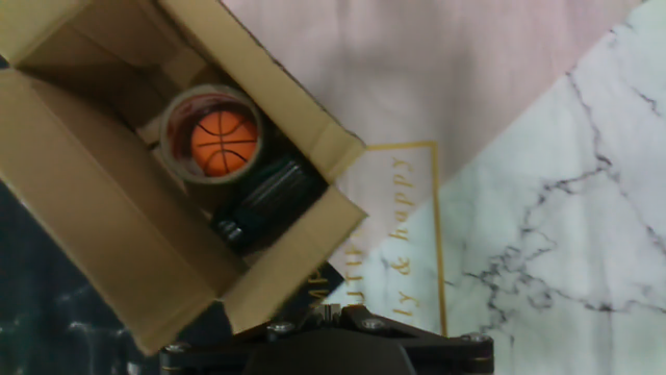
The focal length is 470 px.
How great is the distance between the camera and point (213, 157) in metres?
0.385

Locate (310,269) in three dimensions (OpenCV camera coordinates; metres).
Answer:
(-0.015, 0.050, 0.275)

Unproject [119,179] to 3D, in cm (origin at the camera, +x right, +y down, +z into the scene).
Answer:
(-14.3, -0.2, 31.1)

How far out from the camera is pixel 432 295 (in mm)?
435

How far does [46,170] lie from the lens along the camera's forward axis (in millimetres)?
274

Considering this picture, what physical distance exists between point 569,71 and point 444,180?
0.159m

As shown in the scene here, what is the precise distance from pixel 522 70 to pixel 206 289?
1.140 feet

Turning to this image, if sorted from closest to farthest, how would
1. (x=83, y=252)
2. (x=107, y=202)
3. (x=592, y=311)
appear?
(x=83, y=252) → (x=107, y=202) → (x=592, y=311)

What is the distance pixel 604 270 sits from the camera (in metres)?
0.436

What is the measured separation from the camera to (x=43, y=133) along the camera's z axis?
0.289 m

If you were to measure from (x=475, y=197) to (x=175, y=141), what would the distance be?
27.3 centimetres

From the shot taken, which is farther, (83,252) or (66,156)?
(66,156)

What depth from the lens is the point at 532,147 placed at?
0.444 meters

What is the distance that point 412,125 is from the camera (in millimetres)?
446

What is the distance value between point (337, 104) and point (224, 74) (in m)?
0.109

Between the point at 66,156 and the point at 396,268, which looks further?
the point at 396,268

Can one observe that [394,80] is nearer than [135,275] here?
No

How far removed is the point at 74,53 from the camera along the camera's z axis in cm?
34.1

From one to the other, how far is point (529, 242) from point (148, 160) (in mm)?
349

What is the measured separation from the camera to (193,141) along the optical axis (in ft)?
1.288

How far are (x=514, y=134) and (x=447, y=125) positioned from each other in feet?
0.207

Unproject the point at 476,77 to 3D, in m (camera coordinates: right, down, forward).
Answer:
(0.133, -0.100, 0.449)

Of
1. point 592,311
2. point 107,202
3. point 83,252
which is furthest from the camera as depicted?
point 592,311
